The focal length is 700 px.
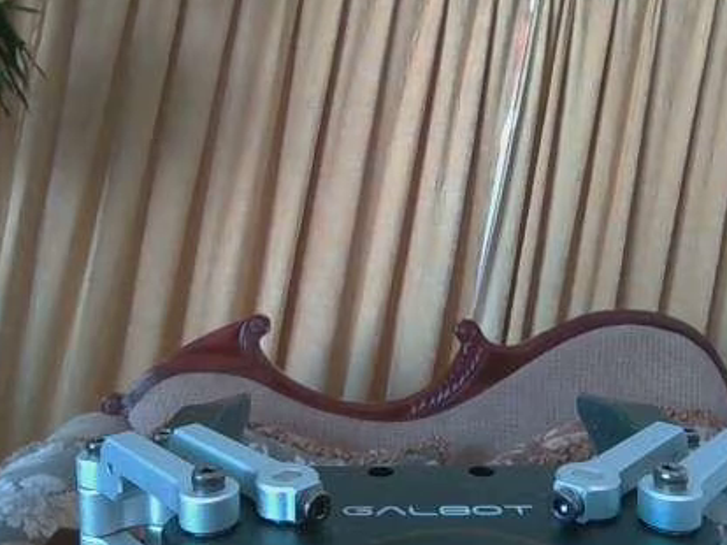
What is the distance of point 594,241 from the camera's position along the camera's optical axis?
2491 mm

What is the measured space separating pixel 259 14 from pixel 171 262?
883 mm

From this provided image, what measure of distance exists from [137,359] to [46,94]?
0.913 m

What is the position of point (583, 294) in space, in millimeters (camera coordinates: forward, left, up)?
(2504, -802, -79)

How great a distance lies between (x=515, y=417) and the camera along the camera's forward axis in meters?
1.825

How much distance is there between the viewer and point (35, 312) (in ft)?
7.449

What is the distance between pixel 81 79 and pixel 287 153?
0.705 metres

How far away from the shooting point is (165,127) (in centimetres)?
229.0

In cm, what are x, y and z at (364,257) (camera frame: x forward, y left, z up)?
(236.7, -0.4, 5.2)

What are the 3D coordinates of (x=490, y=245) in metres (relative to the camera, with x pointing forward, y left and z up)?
(2.406, -0.444, 0.096)

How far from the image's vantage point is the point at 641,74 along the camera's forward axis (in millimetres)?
2484

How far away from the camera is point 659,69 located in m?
2.491

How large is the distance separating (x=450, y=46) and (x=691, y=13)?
3.079 ft

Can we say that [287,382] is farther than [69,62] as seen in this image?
No

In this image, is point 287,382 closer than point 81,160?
Yes

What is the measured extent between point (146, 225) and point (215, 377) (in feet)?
2.491

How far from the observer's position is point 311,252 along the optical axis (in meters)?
2.347

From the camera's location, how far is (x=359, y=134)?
2.347 meters

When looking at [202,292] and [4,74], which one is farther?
[202,292]

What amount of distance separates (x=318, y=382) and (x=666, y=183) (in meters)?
1.453

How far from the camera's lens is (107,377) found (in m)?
2.313
